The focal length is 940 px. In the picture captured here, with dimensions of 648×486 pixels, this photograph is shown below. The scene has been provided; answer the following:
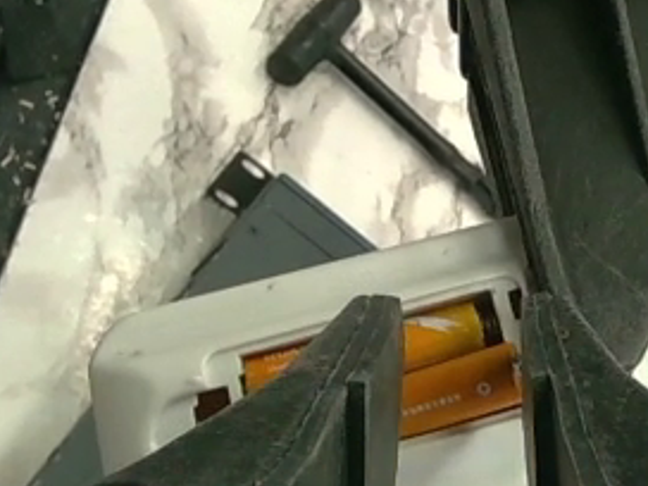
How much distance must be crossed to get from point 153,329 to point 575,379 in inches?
3.56

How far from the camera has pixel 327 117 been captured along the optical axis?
1.678 ft

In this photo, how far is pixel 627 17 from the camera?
163 millimetres

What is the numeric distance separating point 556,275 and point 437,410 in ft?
0.099

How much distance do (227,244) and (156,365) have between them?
23.9 centimetres

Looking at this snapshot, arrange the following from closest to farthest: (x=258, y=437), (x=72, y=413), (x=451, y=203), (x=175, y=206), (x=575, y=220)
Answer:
(x=258, y=437) < (x=575, y=220) < (x=72, y=413) < (x=175, y=206) < (x=451, y=203)

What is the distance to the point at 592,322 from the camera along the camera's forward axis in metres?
0.150

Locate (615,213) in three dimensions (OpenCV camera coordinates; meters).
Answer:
(0.049, -0.005, 0.154)

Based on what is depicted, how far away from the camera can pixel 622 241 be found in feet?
0.500

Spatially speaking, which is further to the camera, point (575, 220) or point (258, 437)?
point (575, 220)

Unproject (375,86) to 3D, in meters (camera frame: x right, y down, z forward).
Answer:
(0.029, -0.086, 0.518)

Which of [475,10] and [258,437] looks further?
[475,10]

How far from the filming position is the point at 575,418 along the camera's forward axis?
90 millimetres

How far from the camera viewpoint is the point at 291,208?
0.423m

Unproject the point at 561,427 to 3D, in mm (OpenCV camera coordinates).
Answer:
(23, 18, 88)

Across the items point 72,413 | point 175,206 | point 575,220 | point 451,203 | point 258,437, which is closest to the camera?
point 258,437

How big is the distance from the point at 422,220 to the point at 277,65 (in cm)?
11.3

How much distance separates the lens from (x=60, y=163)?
43.2 centimetres

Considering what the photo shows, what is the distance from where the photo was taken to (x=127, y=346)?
170mm

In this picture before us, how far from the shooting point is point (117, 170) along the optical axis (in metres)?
0.444

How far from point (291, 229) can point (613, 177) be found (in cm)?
27.1

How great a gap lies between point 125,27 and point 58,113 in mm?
55

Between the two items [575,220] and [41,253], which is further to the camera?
[41,253]
